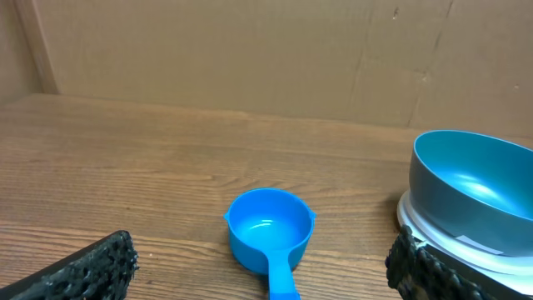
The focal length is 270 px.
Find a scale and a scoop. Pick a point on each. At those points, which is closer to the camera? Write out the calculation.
Scale: pixel (508, 269), depth ~ 25.6 cm
Scoop: pixel (269, 217), depth ~ 31.3 cm
Comparison: 25.6 < 31.3
Answer: scale
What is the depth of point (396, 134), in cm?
57.2
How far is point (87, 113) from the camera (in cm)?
54.2
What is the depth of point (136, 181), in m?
0.375
